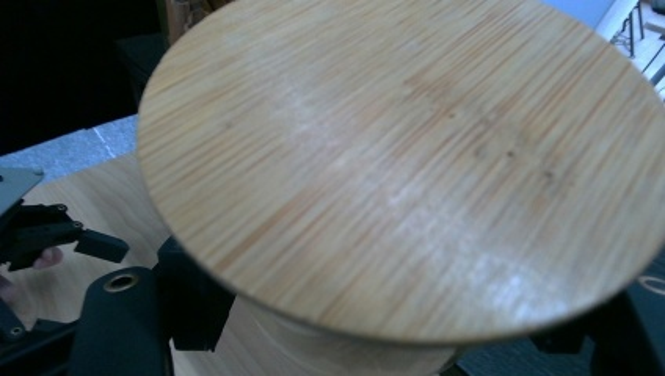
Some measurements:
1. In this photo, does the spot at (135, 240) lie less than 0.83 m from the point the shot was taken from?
yes
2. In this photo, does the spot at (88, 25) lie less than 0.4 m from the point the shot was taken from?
no
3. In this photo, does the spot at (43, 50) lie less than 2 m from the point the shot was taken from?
yes
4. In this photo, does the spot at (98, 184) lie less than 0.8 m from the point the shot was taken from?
yes
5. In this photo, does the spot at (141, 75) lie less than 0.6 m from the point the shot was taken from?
yes
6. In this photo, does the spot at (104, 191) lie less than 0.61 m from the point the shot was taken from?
yes
